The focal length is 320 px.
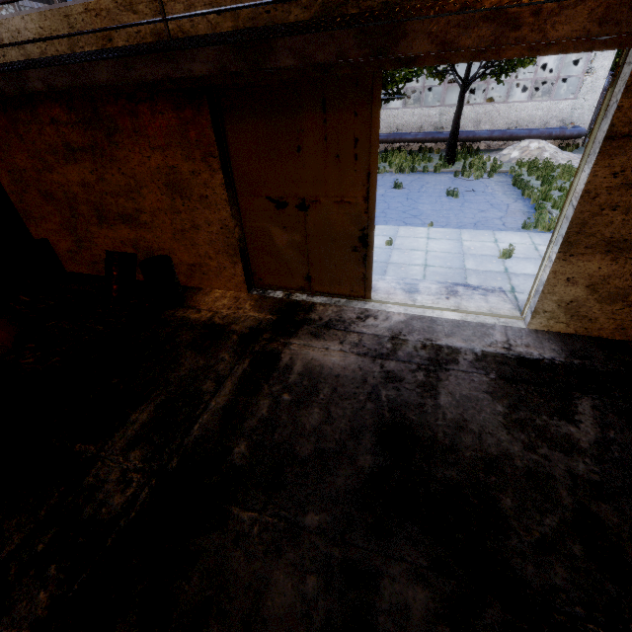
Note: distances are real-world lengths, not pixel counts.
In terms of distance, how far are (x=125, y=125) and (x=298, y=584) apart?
291 inches

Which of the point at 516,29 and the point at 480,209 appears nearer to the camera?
the point at 516,29

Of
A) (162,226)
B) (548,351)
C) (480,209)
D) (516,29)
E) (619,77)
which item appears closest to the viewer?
(516,29)

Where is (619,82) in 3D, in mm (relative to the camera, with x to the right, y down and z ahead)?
(3594, -2764, 3740)

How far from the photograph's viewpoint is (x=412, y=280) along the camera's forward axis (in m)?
7.94

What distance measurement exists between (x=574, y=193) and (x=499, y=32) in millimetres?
3520

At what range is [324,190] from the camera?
18.5ft

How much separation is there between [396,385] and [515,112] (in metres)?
25.3

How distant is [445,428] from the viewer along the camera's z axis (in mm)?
4090

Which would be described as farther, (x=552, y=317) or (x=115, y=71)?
(x=552, y=317)

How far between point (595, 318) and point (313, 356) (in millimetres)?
4672

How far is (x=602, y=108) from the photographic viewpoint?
13.2 ft

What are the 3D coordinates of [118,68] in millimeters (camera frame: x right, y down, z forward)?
(-1818, -2272, 2902)

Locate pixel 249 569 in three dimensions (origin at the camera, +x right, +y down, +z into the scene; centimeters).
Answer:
(-63, 240, 299)

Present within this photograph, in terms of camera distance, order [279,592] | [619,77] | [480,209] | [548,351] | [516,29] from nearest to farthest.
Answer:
[516,29] < [279,592] < [619,77] < [548,351] < [480,209]

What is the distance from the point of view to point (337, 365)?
16.8 ft

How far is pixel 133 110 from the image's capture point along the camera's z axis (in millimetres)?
5574

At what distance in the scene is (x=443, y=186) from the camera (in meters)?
15.3

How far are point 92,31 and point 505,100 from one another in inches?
1040

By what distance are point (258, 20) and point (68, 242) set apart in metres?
7.05

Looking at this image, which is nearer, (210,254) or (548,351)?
(548,351)

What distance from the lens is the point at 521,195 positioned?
13211 mm

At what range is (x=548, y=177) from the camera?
13930 millimetres
